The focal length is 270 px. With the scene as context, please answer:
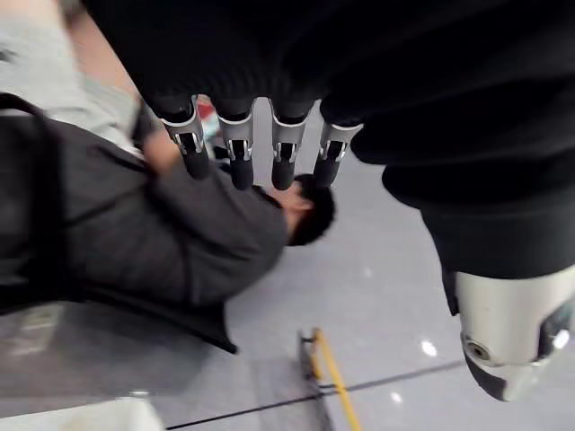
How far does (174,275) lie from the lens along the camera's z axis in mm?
554

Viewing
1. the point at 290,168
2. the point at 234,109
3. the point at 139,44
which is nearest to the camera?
the point at 139,44

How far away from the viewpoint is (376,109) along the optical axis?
73 millimetres

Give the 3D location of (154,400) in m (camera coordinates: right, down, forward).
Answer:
(-0.324, 0.402, 0.625)

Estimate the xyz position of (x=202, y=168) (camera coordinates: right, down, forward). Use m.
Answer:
(-0.056, -0.034, 0.165)

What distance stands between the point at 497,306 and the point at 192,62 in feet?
0.763

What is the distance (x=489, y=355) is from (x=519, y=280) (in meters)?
0.092

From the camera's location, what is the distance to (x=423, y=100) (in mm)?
65

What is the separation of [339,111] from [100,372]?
0.874 m

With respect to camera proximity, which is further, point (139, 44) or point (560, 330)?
point (560, 330)

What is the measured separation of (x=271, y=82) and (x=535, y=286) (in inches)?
7.98

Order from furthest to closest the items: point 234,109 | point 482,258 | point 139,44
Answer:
point 482,258
point 234,109
point 139,44

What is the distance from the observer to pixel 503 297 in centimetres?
18.7

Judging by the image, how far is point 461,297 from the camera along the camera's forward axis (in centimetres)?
20.9

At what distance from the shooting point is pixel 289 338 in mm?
753

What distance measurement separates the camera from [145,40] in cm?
6.1

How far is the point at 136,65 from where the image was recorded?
0.066 meters

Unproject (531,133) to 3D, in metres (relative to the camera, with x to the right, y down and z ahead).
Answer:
(0.053, -0.021, 0.061)

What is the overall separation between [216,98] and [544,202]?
0.394ft

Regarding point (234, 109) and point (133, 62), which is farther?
point (234, 109)

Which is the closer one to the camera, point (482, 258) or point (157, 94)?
point (157, 94)

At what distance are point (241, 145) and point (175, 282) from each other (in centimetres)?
47.2

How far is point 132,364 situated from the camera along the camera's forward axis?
0.692m
